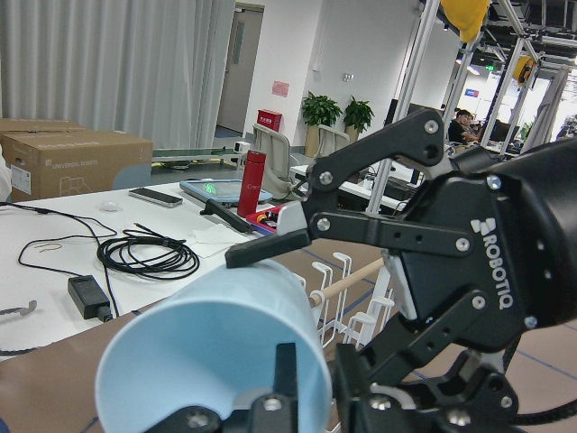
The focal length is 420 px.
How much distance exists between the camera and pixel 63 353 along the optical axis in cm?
56.0

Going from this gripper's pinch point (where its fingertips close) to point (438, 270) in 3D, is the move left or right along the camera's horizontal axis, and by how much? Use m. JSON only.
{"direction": "right", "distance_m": 0.050}

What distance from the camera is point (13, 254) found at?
895 mm

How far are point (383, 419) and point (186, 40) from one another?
4360 millimetres

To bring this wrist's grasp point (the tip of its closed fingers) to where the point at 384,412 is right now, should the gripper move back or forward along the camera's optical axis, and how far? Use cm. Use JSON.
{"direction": "back", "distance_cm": 4.9}

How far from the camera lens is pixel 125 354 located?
0.546ft

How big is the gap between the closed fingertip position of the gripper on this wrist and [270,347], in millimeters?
46

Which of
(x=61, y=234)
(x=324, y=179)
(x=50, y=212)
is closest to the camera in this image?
(x=324, y=179)

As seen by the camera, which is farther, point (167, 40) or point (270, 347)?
point (167, 40)

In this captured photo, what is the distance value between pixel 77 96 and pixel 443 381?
3884 millimetres

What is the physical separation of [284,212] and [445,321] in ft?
0.266

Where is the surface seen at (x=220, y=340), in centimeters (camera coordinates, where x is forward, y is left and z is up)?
(20.0, 3.4, -5.8)

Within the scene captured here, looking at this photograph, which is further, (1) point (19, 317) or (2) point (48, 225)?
(2) point (48, 225)

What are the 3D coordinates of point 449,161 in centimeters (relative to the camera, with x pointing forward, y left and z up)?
(17.8, -6.8, 2.4)

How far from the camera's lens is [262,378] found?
20.1 centimetres

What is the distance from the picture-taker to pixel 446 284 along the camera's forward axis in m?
0.177

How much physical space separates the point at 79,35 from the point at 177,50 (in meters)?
0.952

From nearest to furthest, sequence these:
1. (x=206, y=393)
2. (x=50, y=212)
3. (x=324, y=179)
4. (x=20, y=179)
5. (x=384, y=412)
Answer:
(x=384, y=412), (x=324, y=179), (x=206, y=393), (x=50, y=212), (x=20, y=179)

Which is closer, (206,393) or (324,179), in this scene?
(324,179)

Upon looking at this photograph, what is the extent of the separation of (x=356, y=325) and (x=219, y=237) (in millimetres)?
550

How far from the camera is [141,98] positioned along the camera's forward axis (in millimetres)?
3932

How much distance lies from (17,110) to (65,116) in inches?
14.52

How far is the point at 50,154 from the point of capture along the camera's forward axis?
8.351ft

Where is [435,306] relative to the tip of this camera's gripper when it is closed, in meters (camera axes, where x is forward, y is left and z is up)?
(0.018, -0.049, 0.020)

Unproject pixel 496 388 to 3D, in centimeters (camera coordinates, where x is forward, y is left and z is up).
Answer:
(18.4, -9.1, -7.5)

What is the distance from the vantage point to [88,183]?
285.5 cm

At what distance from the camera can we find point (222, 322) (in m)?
0.199
